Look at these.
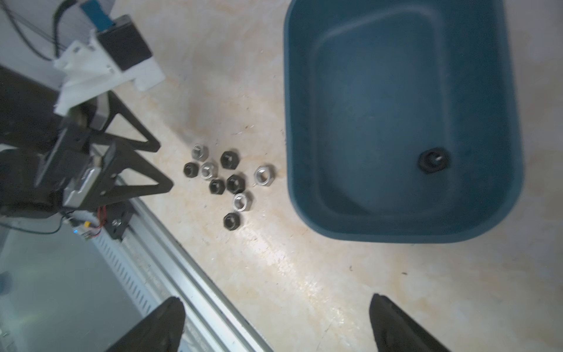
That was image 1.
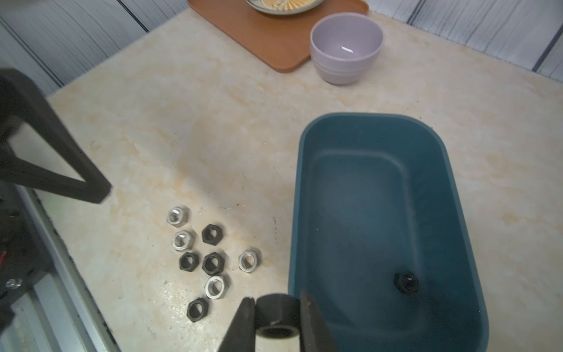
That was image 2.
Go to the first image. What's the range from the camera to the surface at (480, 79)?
About 153 mm
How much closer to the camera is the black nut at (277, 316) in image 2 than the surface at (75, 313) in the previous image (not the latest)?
314 mm
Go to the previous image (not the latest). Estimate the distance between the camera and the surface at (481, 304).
About 176 mm
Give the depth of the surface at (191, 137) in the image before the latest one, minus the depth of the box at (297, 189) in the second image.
121 mm
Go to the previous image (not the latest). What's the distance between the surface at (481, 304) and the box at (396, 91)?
About 206 mm
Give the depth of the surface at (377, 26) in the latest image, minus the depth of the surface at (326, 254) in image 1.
88 mm
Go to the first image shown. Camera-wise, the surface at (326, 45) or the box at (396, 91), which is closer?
The box at (396, 91)
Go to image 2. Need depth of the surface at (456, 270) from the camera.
About 186 mm
